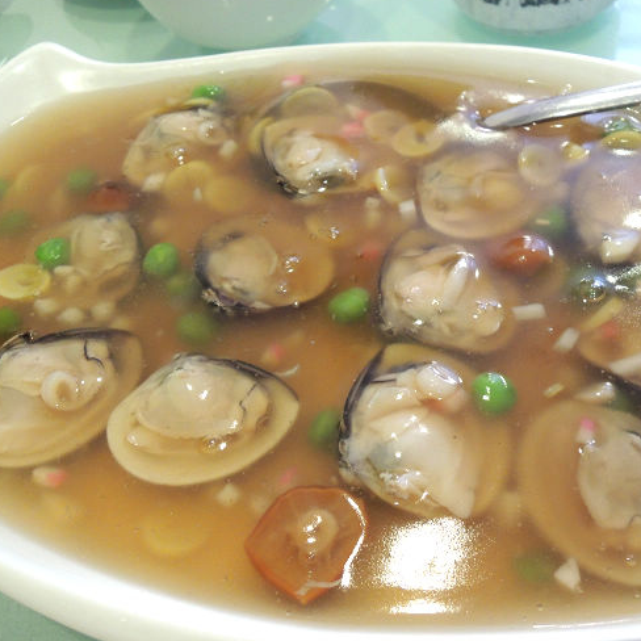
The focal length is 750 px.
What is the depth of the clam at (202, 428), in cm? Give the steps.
Endpoints: (107, 421), (295, 420)
Actual span ≈ 4.4 cm
Span in pixels = √((295 - 107)² + (421 - 420)²) = 188 px
Depth = focal length × actual span / span in pixels = 750 × 4.4 / 188 = 17.6 cm
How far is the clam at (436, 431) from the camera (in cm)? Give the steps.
Endpoints: (425, 347), (425, 517)
Actual span ≈ 3.8 cm
Span in pixels = 517 - 347 = 170 px
Depth = focal length × actual span / span in pixels = 750 × 3.8 / 170 = 16.8 cm
